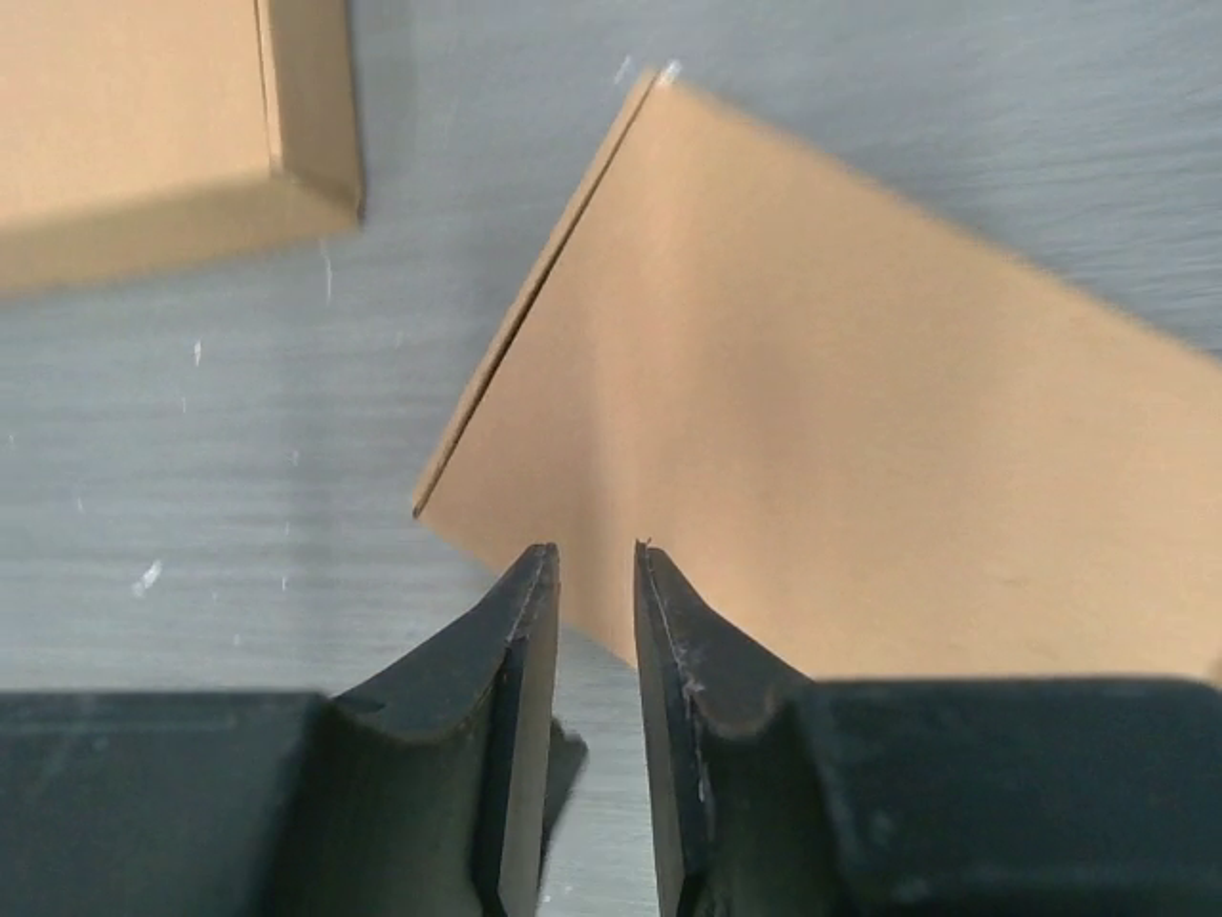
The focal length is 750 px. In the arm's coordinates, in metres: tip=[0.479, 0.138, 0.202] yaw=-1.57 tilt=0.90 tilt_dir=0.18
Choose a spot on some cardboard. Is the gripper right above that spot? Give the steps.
Cardboard: pixel (909, 457)
Going straight down, the gripper lands at: (666, 520)
Gap right in the picture ≈ 0.079 m
Gap up in the picture ≈ 0.021 m
Picture right, in the arm's axes = (cos(yaw), sin(yaw)) = (cos(-1.57), sin(-1.57)) = (0.001, -1.000)
Picture up, in the arm's axes = (-sin(yaw), cos(yaw)) = (1.000, 0.001)
Move = gap right * picture right + gap up * picture up = 0.079 * (0.001, -1.000) + 0.021 * (1.000, 0.001) = (0.021, -0.079) m
Goal = tip + move = (0.479, 0.138) + (0.021, -0.079) = (0.500, 0.059) m
Distance to move = sqrt(0.021^2 + (-0.079)^2) = 0.082 m
Lined up (within 0.02 m)? 0.082 >= 0.02, so no
